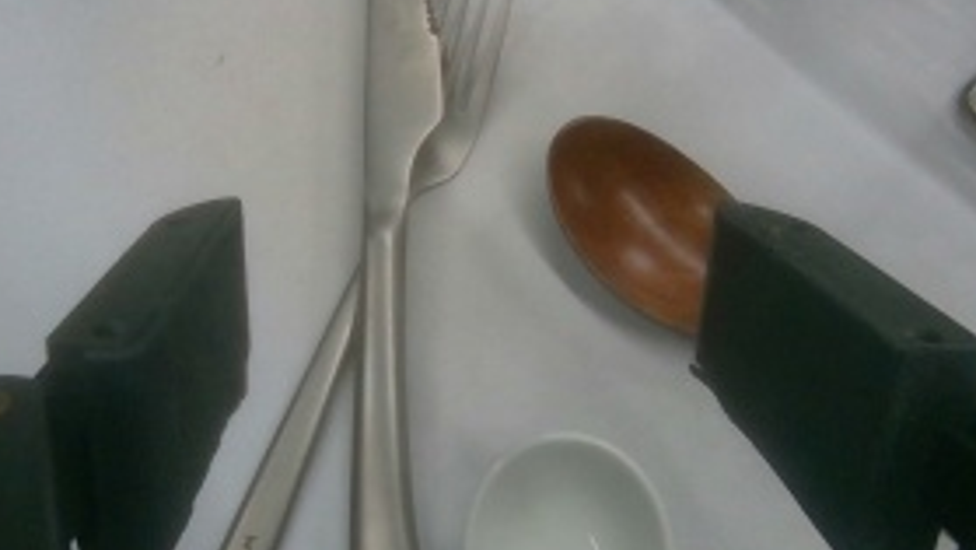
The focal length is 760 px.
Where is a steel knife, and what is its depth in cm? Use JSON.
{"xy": [397, 106], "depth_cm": 20.0}
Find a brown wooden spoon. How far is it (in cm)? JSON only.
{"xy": [624, 211], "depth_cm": 18.3}
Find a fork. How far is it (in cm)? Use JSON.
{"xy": [467, 54], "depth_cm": 22.3}
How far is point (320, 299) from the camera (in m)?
0.194
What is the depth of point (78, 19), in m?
0.233
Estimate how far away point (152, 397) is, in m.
0.069
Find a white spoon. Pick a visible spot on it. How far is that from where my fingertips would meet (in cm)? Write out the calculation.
Where the fingertips would meet: pixel (465, 241), depth ≈ 11.2 cm
White spoon: pixel (568, 527), depth ≈ 15.8 cm
Ahead = object depth - fingertip depth = 15.8 - 11.2 = 4.6 cm
Right of the fingertips ≈ 2.5 cm
Down from the fingertips ≈ 6.2 cm
Total distance = √(ahead² + right² + down²) = √(4.6² + 2.5² + 6.2²) = 8.1 cm
